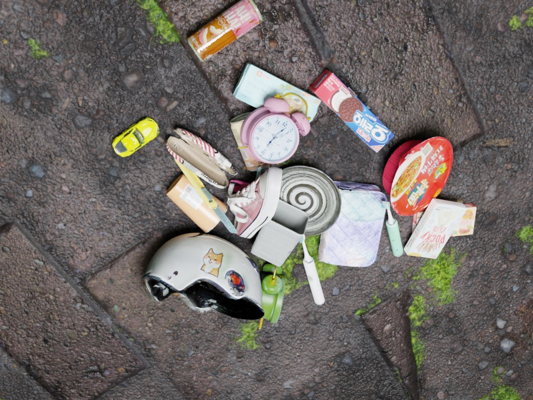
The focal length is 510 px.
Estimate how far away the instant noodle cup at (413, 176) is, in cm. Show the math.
Edge pixels: (413, 140), (413, 214)
Real size ≈ 16.6 cm
Apparent size = 214 - 140 = 74 px
Depth = focal length · real size / apparent size = 510 · 16.6 / 74 = 114.4 cm
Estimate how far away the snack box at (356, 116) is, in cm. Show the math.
Edge pixels: (317, 76), (386, 144)
Real size ≈ 20.8 cm
Apparent size = √((386 - 317)² + (144 - 76)²) = 97 px
Depth = focal length · real size / apparent size = 510 · 20.8 / 97 = 109.4 cm
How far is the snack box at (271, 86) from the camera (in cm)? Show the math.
Edge pixels: (239, 77), (315, 115)
Real size ≈ 17.8 cm
Apparent size = √((315 - 239)² + (115 - 77)²) = 85 px
Depth = focal length · real size / apparent size = 510 · 17.8 / 85 = 106.8 cm
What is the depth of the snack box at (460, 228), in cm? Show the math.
Edge pixels: (412, 225), (475, 218)
Real size ≈ 15.6 cm
Apparent size = √((475 - 412)² + (225 - 218)²) = 63 px
Depth = focal length · real size / apparent size = 510 · 15.6 / 63 = 126.3 cm
